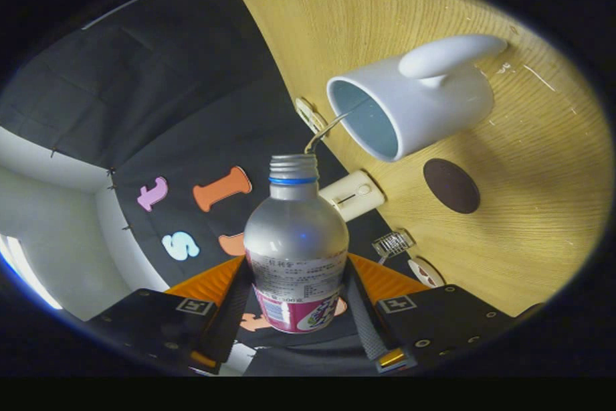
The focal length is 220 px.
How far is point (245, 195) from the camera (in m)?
0.809
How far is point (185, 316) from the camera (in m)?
0.062
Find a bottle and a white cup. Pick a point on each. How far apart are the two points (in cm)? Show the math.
Bottle: at (297, 234), depth ≈ 10.3 cm
White cup: at (422, 89), depth ≈ 8.3 cm
Offset in the image plane ≈ 10.1 cm
Depth offset = 10.3 - 8.3 = 2.0 cm
Total distance = sqrt(offset in the image plane^2 + depth offset^2) = sqrt(10.1^2 + 2.0^2) = 10.3 cm
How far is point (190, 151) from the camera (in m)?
0.809
